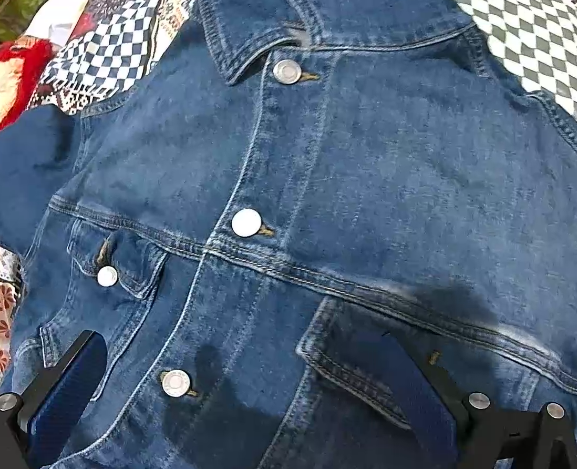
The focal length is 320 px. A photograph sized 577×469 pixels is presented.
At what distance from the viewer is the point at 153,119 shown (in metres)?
0.226

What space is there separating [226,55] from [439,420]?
22.2cm

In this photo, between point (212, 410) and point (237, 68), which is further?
point (237, 68)

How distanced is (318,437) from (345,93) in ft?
0.613

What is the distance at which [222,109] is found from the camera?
0.666 ft

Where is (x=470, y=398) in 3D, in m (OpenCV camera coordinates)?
(0.051, 0.043, 0.069)

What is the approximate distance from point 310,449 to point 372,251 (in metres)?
0.103

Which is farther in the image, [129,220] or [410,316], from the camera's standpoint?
[129,220]

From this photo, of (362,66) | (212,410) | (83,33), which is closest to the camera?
(212,410)

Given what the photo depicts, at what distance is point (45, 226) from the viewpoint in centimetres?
24.8

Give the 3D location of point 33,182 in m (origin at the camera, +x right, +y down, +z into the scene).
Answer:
(-0.260, -0.055, 0.254)

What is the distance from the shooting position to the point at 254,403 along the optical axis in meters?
0.149

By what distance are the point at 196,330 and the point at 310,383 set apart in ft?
0.234

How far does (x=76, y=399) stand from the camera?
0.245 feet

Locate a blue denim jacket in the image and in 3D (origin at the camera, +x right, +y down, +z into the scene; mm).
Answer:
(344, 198), at (31, -19, 173)

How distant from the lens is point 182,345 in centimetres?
17.1

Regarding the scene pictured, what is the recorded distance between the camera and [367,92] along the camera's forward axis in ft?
0.576

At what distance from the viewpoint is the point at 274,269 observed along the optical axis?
173 millimetres

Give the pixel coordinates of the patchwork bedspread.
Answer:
(517, 14)
